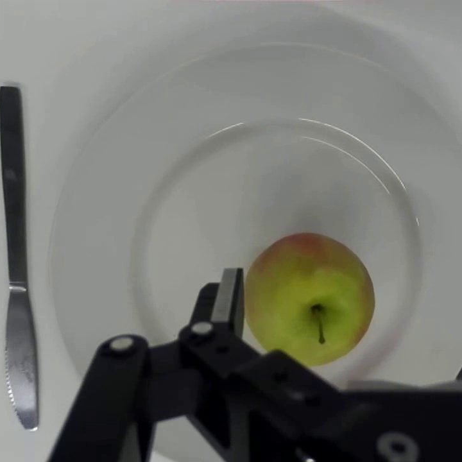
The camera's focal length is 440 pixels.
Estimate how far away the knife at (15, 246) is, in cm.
26.1
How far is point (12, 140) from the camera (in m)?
0.247
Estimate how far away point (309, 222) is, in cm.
27.2
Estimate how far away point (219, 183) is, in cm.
26.2
